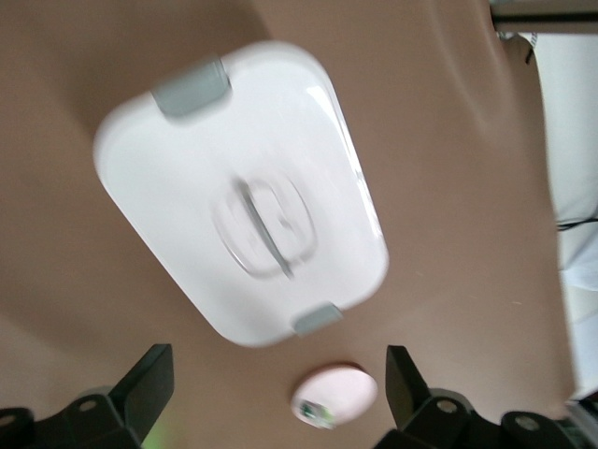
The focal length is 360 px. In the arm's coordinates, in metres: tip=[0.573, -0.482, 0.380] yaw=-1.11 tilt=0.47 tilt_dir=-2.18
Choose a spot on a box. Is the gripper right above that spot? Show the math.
Box: pixel (244, 187)
Spot straight below the gripper: (235, 184)
Gap right in the image: about 0.008 m
Gap up in the image: about -0.004 m
Image right, in the arm's axes = (cos(yaw), sin(yaw)) = (cos(-1.11), sin(-1.11)) = (0.445, -0.896)
Image up, in the arm's axes = (-sin(yaw), cos(yaw)) = (0.896, 0.445)
Move = gap right * image right + gap up * image up = 0.008 * (0.445, -0.896) + (-0.004) * (0.896, 0.445) = (0.000, -0.009) m
Target = tip + move = (0.573, -0.482) + (0.000, -0.009) = (0.573, -0.491) m
Distance to move = sqrt(0.000^2 + (-0.009)^2) = 0.009 m
Lined up (within 0.02 m)? 0.009 < 0.02, so yes
